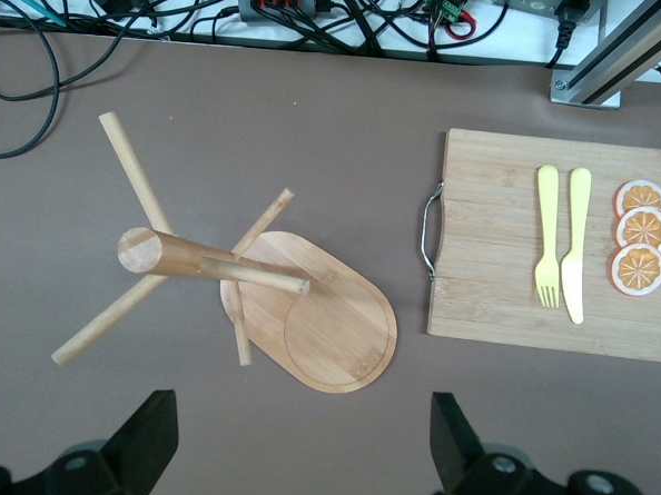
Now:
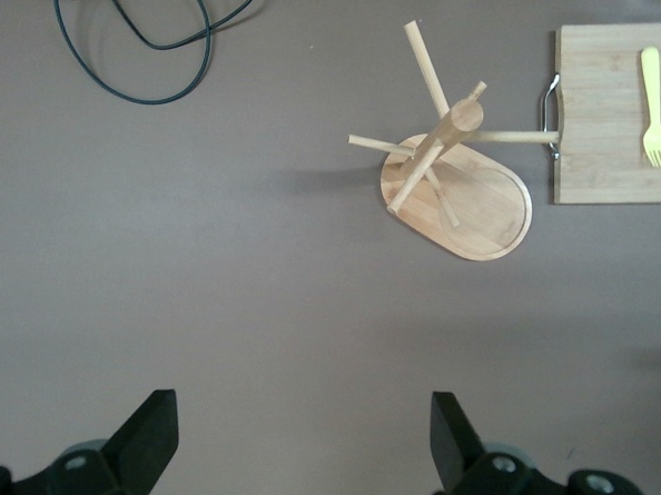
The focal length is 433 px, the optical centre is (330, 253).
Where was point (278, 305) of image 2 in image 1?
[84, 410]
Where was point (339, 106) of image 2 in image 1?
[191, 186]
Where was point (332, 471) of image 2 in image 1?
out of view
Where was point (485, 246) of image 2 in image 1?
[336, 375]
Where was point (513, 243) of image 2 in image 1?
[369, 375]
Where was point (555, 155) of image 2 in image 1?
[432, 275]
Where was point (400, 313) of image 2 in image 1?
[225, 441]
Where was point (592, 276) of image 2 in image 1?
hidden
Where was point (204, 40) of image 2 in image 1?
[52, 96]
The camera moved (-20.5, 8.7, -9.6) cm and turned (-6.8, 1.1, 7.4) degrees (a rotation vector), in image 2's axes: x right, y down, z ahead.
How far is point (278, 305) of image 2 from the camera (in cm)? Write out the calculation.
Same point in image 1: (84, 410)
Lens distortion: small
Without the rotation = (84, 410) rotated by (6.8, -1.1, -7.4) degrees = (101, 385)
Disparity in x = 101 - 278 = -177 px
Pixels from centre = 101 - 330 = -229 px
Depth = (focal length · move right - pixels from centre · move ahead) / disparity = (433 · (-20.5) - (-229) · (-9.6)) / (-177) = (-8876.5 - 2198.4) / (-177) = -11074.9 / (-177) = 62.6 cm
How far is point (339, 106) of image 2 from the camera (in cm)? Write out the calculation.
Same point in image 1: (191, 186)
Lens distortion: small
Without the rotation = (191, 186) rotated by (6.8, -1.1, -7.4) degrees = (167, 151)
Disparity in x = 167 - 339 = -172 px
Pixels from centre = 167 - 330 = -163 px
Depth = (focal length · move right - pixels from centre · move ahead) / disparity = (433 · (-20.5) - (-163) · (-9.6)) / (-172) = (-8876.5 - 1564.8) / (-172) = -10441.3 / (-172) = 60.7 cm
